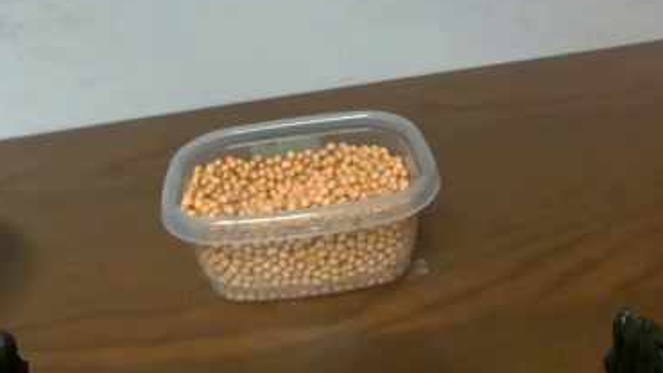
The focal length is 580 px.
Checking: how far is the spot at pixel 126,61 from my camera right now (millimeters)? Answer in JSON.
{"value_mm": 571}
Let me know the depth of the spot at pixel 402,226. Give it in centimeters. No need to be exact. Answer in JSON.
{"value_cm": 32}
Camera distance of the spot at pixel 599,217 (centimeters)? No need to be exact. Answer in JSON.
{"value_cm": 40}
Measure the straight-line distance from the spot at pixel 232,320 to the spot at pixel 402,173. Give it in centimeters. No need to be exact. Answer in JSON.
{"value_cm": 13}
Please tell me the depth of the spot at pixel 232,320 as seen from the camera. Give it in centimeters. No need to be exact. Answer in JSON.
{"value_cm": 34}
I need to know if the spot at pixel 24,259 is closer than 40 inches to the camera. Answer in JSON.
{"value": true}
